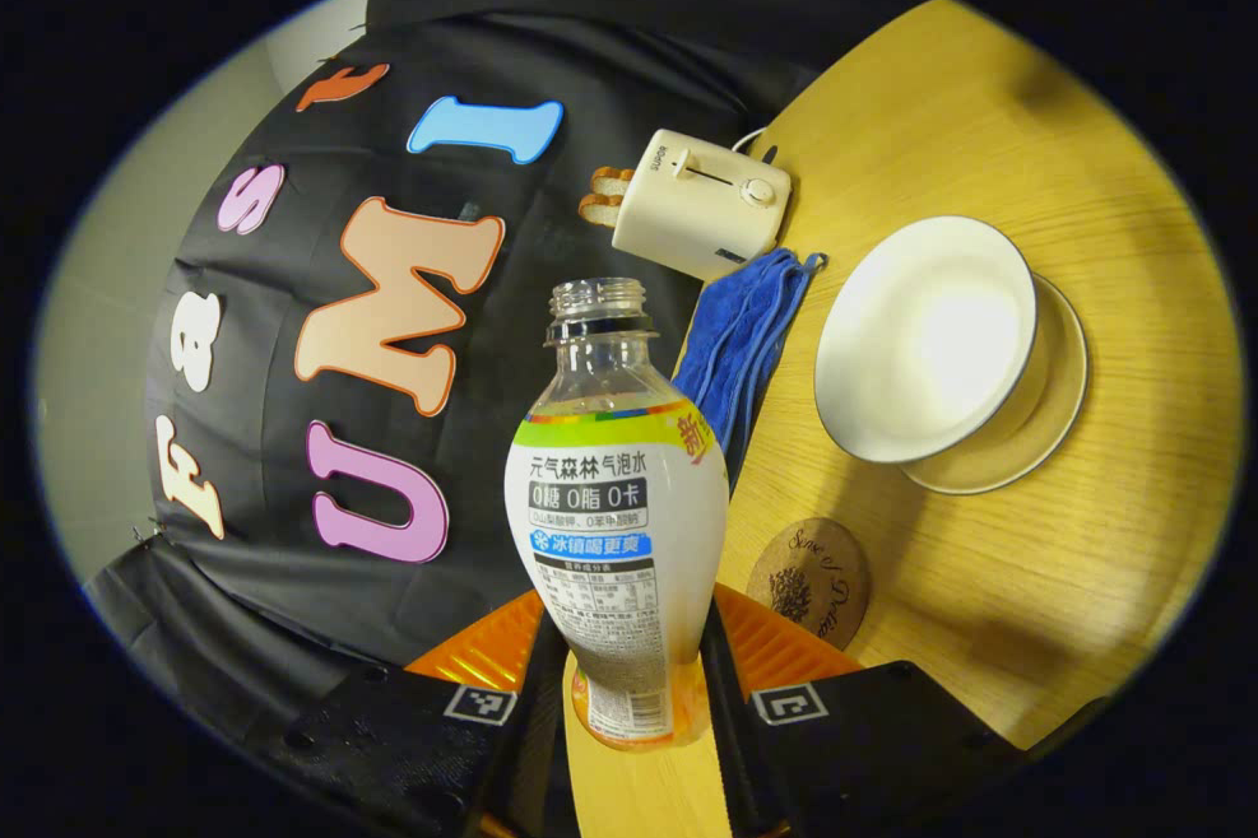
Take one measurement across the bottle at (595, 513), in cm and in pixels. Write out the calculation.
Actual size ≈ 5.0 cm
Endpoints: (507, 513), (725, 513)
Apparent size = 725 - 507 = 218 px
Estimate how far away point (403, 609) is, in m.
0.584
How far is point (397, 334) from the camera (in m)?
0.574
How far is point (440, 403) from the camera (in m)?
0.599
